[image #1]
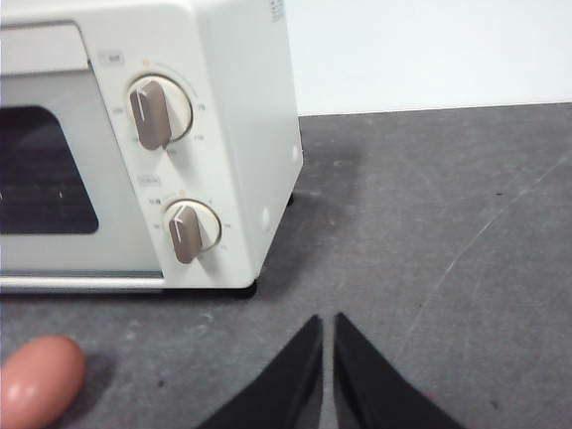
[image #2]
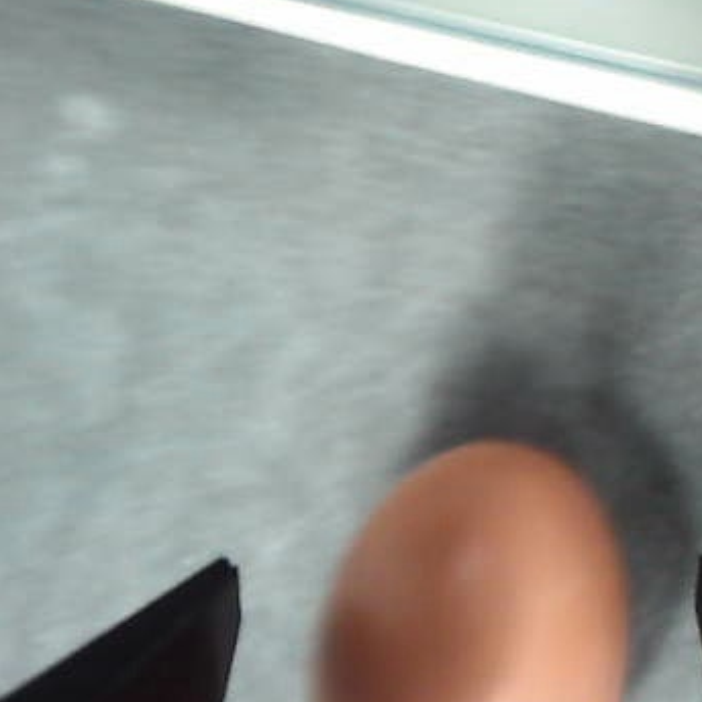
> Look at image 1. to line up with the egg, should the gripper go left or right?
Left.
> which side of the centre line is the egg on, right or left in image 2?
Right.
